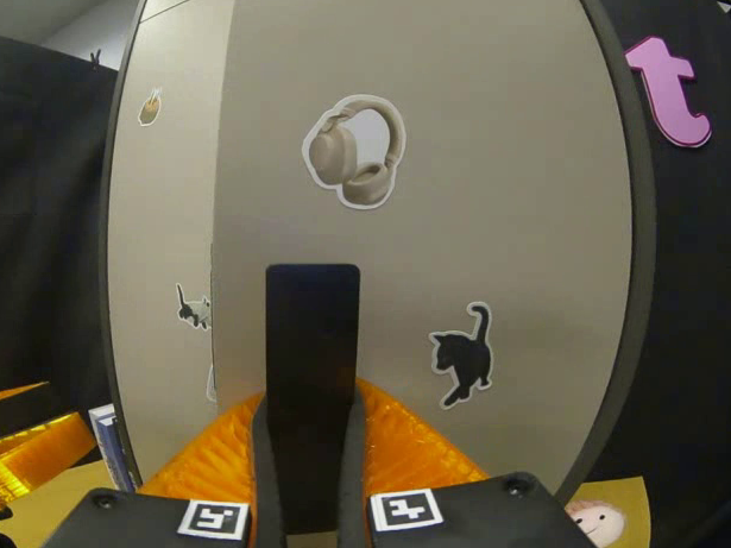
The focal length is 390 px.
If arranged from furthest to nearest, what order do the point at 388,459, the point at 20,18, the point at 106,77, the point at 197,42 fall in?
the point at 20,18 > the point at 106,77 > the point at 197,42 > the point at 388,459

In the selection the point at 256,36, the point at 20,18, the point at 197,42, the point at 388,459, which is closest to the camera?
the point at 388,459

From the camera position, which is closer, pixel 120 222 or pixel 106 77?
pixel 120 222

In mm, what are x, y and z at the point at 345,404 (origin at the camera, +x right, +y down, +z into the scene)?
(-5, 51, 125)

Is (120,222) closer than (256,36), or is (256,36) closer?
(256,36)

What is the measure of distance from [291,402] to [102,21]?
8.900ft

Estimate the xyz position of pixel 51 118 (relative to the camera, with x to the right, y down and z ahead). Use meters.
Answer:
(-0.996, -0.552, 0.812)

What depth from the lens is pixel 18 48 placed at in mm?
693

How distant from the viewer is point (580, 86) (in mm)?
161

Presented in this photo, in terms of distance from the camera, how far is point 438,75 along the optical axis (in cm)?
15.9

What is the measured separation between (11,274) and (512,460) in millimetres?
1235

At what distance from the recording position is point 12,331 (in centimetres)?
74.2

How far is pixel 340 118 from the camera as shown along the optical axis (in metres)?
0.157

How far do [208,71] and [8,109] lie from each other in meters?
1.132

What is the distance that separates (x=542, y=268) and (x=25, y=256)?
1.225m

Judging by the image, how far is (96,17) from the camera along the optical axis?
143.7 centimetres

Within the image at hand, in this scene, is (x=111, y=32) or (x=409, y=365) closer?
(x=409, y=365)

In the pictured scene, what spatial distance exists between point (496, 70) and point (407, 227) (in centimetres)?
10.6

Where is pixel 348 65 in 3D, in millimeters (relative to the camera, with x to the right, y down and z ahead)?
(-4, -111, 156)

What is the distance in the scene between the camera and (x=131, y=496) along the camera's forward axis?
6.4cm

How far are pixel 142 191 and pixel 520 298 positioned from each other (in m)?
0.367

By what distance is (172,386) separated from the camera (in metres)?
0.355

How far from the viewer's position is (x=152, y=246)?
1.118 ft
